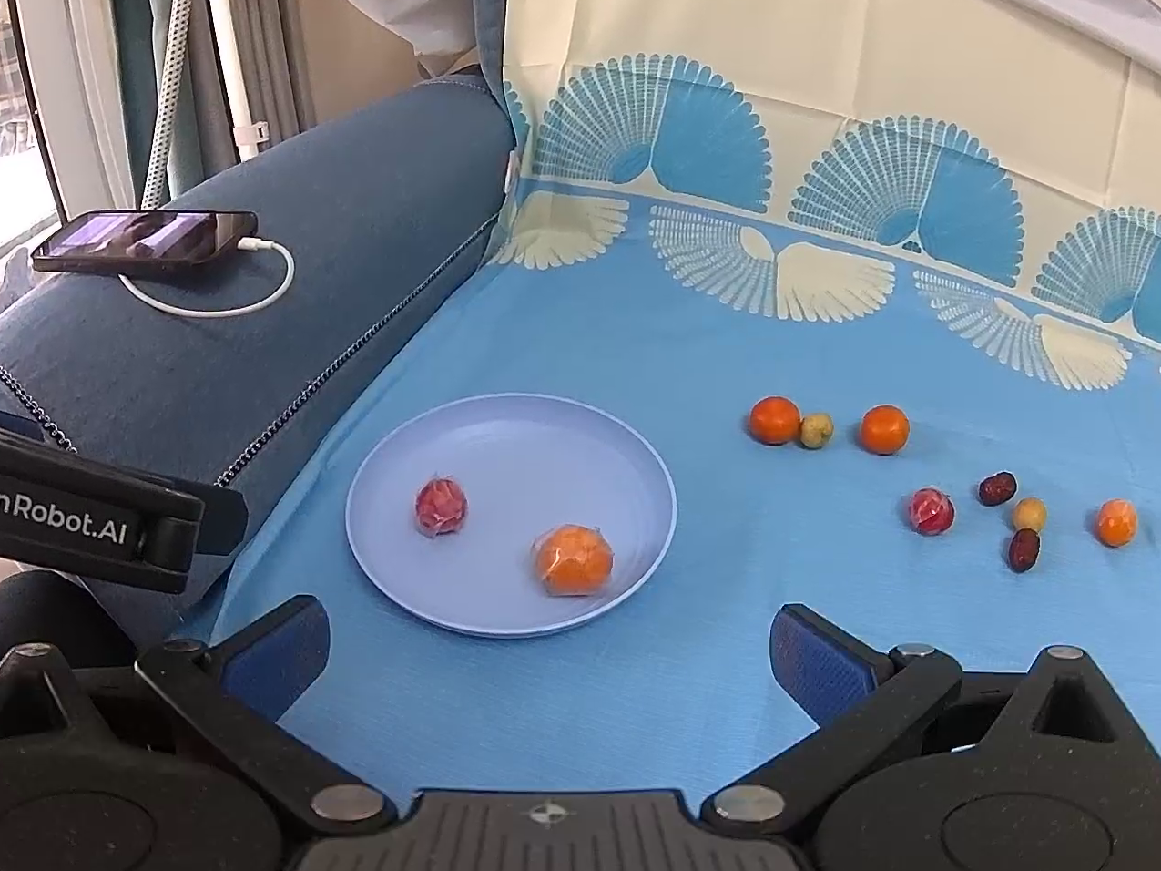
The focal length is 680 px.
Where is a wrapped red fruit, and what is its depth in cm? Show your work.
Location: (440, 507)
Opposite edges: (437, 477), (443, 535)
Size in the image = √((443 − 437)² + (535 − 477)²) = 58 px
Physical size ≈ 3.5 cm
Depth = focal length × physical size ÷ size in the image = 680 × 3.5 ÷ 58 = 41.0 cm
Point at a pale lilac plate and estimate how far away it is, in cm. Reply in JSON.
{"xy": [484, 428], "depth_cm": 48.4}
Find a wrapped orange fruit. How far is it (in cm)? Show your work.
Location: (575, 558)
Opposite edges: (534, 560), (613, 560)
Size in the image = 613 − 534 = 79 px
Physical size ≈ 4.4 cm
Depth = focal length × physical size ÷ size in the image = 680 × 4.4 ÷ 79 = 37.9 cm
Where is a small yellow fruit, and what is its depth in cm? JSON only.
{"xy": [1029, 512], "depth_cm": 39.8}
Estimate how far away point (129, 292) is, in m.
0.358
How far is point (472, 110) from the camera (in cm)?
69.1
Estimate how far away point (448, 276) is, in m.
0.649
